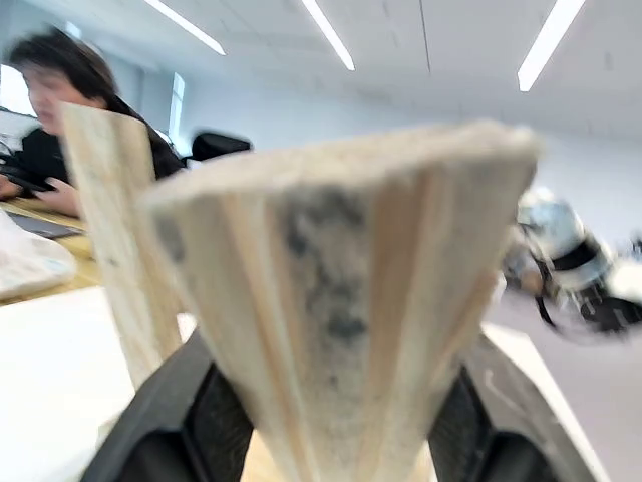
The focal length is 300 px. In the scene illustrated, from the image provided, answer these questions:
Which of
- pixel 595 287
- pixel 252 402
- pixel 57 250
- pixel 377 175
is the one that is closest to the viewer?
pixel 377 175

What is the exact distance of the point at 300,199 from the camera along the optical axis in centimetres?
4.6

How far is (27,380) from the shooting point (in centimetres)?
24.5

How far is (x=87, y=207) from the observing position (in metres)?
0.14

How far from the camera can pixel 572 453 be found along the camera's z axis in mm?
51

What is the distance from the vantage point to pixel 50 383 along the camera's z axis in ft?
0.82

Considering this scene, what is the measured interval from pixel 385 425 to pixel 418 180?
0.168ft

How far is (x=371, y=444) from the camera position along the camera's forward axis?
6.8cm

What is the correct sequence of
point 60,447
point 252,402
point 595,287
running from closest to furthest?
point 252,402, point 60,447, point 595,287

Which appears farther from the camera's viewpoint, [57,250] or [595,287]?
[57,250]

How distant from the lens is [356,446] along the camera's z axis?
6.9 cm

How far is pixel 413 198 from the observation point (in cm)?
4.7

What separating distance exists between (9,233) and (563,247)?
0.68 metres

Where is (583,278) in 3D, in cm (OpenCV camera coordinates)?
(26.6, 1.6, 31.9)

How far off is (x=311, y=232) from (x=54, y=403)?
0.30 metres

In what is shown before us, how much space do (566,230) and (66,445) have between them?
1.522ft

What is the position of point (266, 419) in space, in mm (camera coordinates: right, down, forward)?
(-14, 35, 68)

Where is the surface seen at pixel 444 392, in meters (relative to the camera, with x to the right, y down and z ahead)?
(0.024, 0.027, 0.063)

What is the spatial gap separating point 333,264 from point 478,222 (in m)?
0.02

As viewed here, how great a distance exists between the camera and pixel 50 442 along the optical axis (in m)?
0.21

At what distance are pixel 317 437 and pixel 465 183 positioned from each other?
0.06 meters

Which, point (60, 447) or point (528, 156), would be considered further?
point (60, 447)

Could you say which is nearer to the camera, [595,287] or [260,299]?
[260,299]
